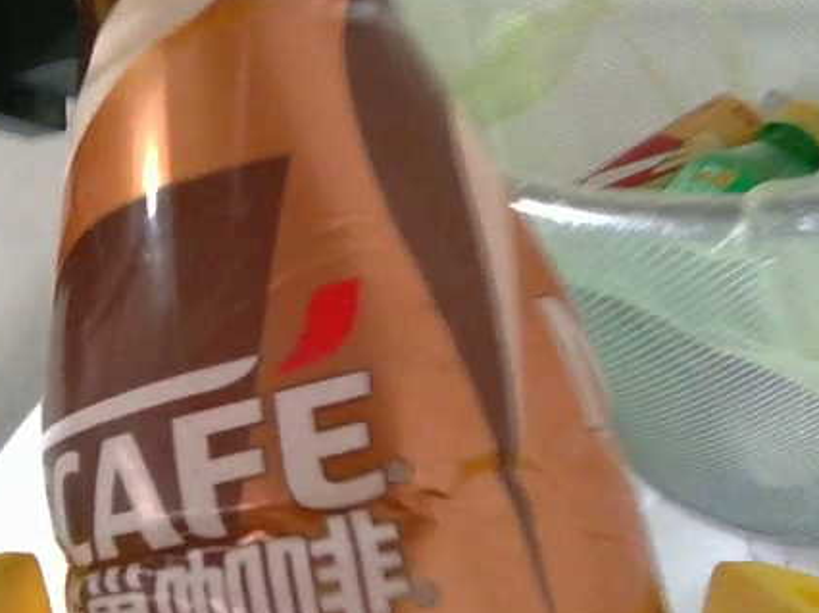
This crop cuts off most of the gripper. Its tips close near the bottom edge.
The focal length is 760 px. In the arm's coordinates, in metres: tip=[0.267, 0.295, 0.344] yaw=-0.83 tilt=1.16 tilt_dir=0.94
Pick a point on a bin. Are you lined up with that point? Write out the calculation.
Bin: pixel (758, 250)
Where the gripper would land if lowered straight down: (377, 598)
Error right in the picture ≈ 0.063 m
Error up in the picture ≈ 0.075 m
Picture right, in the arm's axes = (cos(yaw), sin(yaw)) = (cos(-0.83), sin(-0.83)) = (0.675, -0.738)
Picture up, in the arm's axes = (-sin(yaw), cos(yaw)) = (0.738, 0.675)
Move = error right · picture right + error up · picture up = 0.063 · (0.675, -0.738) + 0.075 · (0.738, 0.675) = (0.098, 0.004) m
New position = tip + move = (0.267, 0.295) + (0.098, 0.004) = (0.365, 0.299) m
Distance to move = √(0.098² + 0.004²) = 0.098 m
Lined up (within 0.02 m)? 0.098 ≥ 0.02, so no
